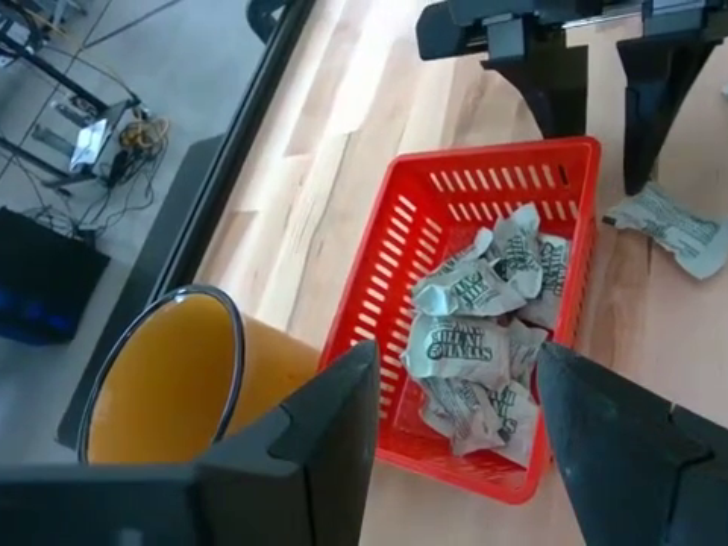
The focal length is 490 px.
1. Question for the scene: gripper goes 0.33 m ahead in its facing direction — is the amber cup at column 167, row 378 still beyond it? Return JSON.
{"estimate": false}
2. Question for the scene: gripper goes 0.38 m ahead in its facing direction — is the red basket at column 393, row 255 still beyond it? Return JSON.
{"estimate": false}
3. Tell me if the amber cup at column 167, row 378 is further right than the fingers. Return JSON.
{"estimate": false}
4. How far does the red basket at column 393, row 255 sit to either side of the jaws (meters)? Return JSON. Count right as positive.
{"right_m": -0.023}
